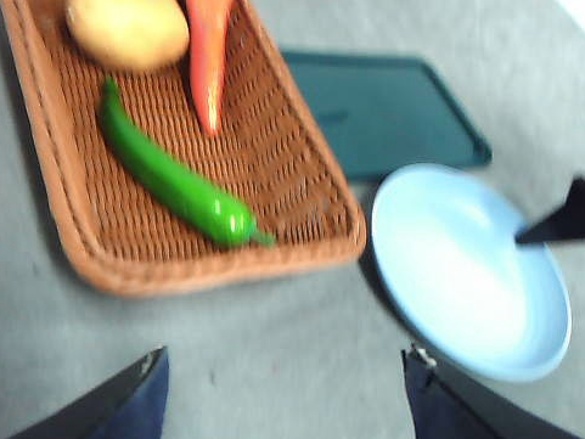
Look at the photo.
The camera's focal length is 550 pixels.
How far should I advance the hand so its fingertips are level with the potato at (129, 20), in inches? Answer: 12.0
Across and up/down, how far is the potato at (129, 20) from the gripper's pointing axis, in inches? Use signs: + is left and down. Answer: (4.4, -3.5)
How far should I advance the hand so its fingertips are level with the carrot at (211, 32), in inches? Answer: 13.6
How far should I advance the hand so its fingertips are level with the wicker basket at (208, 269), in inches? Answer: 6.5
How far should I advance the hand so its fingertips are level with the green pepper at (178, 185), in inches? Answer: 9.3
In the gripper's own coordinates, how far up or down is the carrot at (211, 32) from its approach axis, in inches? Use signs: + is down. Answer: -3.2
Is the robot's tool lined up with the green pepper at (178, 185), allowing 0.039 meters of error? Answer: No.
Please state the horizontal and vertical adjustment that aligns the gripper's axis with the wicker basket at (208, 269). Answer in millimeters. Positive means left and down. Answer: (44, 43)
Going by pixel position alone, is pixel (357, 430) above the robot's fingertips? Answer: No.
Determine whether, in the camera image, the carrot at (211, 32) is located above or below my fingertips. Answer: Above.
